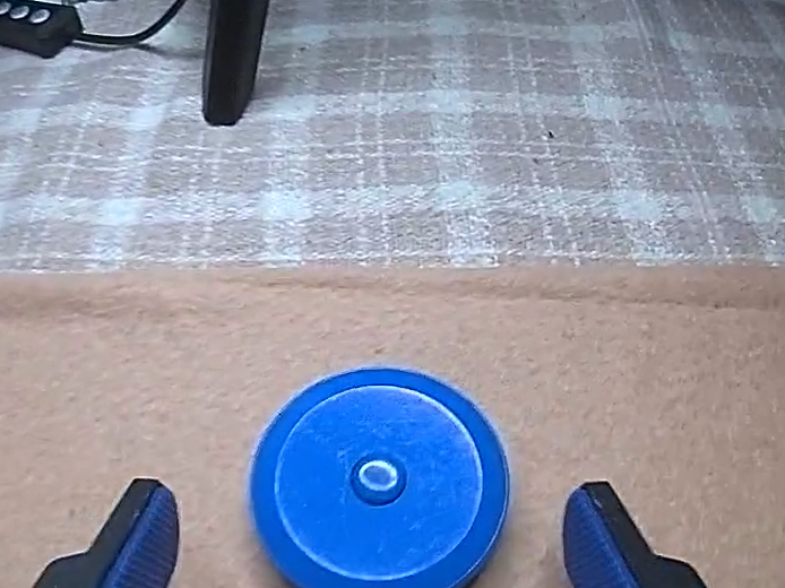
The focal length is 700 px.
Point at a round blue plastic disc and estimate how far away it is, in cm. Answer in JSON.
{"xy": [379, 475], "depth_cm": 12.9}
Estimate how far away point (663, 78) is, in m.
0.21
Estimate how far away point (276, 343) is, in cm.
16.2
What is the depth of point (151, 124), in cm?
21.0
